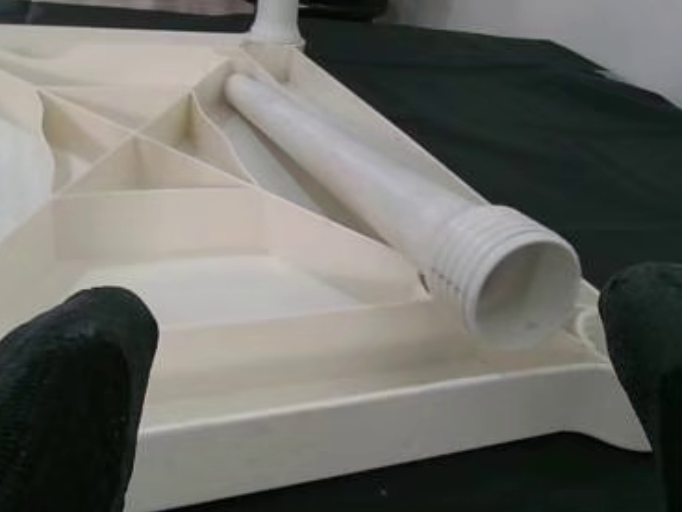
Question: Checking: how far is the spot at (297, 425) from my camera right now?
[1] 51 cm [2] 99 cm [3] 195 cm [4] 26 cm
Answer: 4

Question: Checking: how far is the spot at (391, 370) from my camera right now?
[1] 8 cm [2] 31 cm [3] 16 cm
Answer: 2

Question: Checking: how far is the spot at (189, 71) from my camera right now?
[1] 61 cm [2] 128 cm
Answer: 1

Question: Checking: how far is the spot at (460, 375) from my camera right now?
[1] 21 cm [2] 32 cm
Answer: 2

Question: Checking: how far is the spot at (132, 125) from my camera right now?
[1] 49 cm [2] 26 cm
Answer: 1

